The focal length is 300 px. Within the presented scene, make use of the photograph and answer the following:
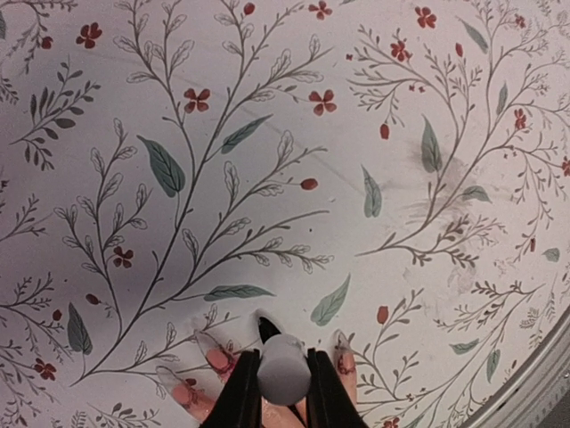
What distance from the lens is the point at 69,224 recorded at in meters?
0.13

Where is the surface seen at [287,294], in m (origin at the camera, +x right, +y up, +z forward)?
(0.002, -0.043, 0.151)

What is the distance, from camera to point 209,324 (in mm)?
147

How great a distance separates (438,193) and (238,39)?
0.14 metres

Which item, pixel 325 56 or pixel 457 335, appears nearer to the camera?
pixel 325 56

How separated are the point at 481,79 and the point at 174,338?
0.24 meters

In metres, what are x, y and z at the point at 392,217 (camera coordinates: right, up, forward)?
(0.058, -0.004, 0.154)

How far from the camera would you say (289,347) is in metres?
0.09

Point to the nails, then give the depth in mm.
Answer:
[220, 359], 135 mm

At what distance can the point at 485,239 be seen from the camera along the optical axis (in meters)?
0.16

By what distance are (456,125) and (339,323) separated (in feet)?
0.43

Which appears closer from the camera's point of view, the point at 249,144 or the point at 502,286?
the point at 249,144

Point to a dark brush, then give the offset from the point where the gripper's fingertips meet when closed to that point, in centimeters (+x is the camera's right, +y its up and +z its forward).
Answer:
(265,329), offset (-0.9, -0.9, 5.2)

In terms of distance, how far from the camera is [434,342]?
16.5cm

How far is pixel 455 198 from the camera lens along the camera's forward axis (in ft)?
0.52

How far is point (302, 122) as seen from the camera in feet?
0.47

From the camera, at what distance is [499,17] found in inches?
6.01

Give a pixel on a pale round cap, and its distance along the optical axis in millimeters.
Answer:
[283, 375], 75 millimeters

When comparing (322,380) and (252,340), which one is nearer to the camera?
(322,380)

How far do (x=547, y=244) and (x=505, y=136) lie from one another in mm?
96
